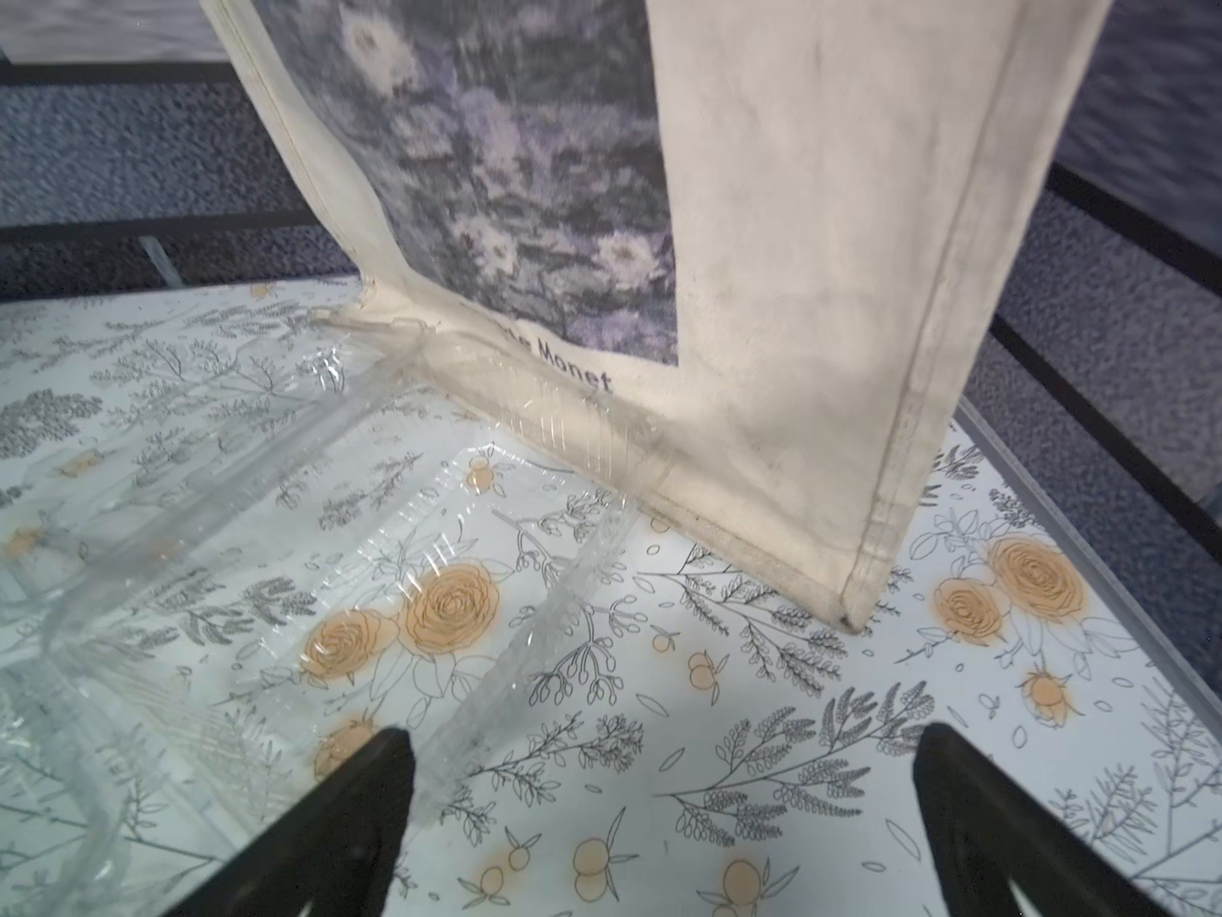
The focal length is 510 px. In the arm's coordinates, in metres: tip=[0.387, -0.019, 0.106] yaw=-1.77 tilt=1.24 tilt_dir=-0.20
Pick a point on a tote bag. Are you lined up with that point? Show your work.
Tote bag: pixel (829, 319)
Spot straight below the gripper: (652, 857)
Error right in the image ~ 0.054 m
Error up in the image ~ 0.117 m
Image right, in the arm's axes = (cos(yaw), sin(yaw)) = (cos(-1.77), sin(-1.77)) = (-0.198, -0.980)
Image up, in the arm's axes = (-sin(yaw), cos(yaw)) = (0.980, -0.198)
Move = error right * image right + error up * image up = 0.054 * (-0.198, -0.980) + 0.117 * (0.980, -0.198) = (0.104, -0.076) m
Target = tip + move = (0.387, -0.019) + (0.104, -0.076) = (0.491, -0.095) m
Distance to move = sqrt(0.104**2 + (-0.076)**2) = 0.129 m
Lined up (within 0.02 m)? 0.129 >= 0.02, so no
